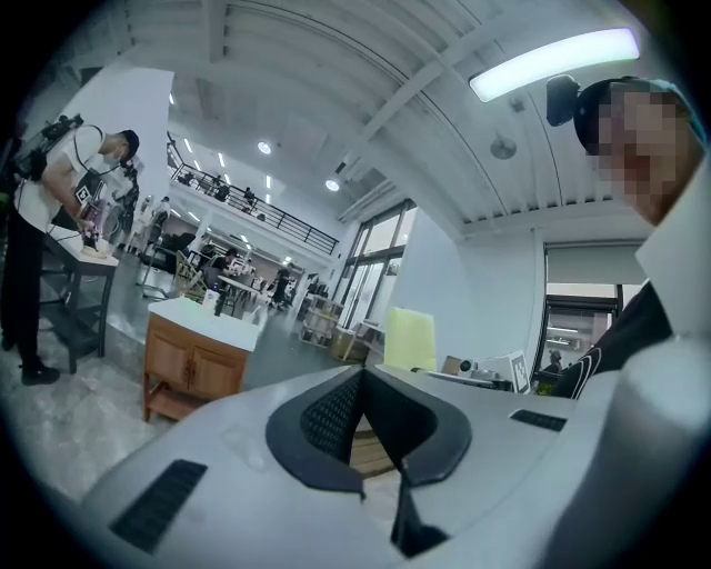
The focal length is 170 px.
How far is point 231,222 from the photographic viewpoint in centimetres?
521.9

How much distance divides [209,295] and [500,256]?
115.40 inches

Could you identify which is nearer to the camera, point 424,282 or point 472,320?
point 472,320

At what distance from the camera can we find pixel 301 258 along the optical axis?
21.264ft

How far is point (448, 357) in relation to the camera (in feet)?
6.041

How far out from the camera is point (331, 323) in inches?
123.23

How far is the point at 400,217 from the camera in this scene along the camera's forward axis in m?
4.575

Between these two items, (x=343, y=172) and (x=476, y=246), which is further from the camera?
(x=343, y=172)

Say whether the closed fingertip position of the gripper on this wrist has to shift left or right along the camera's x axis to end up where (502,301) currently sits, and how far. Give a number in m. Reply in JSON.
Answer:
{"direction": "right", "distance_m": 1.632}

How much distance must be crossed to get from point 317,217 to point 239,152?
391.2 cm

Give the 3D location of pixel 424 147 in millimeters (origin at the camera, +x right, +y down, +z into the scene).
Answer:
(682, -1396, 1378)

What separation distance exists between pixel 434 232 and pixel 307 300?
4.088 m

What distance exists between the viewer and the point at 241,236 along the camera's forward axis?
547.2cm

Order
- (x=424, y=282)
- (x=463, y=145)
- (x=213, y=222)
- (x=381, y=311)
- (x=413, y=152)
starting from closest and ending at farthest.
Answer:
(x=463, y=145)
(x=413, y=152)
(x=424, y=282)
(x=381, y=311)
(x=213, y=222)

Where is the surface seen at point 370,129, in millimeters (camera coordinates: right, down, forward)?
(111, -1417, 1224)

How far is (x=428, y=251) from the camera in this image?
284.3 centimetres

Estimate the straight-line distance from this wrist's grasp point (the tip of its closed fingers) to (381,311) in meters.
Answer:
3.731

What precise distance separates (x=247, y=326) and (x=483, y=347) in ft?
7.443

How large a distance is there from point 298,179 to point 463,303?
21.808 ft

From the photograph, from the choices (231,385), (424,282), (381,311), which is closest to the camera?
(231,385)

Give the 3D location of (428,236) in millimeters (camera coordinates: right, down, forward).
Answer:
(1311, -882, 2960)

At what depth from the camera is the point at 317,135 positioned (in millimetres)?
3836

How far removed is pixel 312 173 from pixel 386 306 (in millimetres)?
5577

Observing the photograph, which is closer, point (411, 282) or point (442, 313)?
point (442, 313)

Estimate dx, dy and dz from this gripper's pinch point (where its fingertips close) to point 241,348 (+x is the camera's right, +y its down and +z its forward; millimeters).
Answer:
(-609, 284, 620)

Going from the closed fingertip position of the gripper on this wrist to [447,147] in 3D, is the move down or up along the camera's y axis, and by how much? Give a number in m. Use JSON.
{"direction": "up", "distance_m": 1.399}

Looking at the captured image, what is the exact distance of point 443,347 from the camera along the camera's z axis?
1959mm
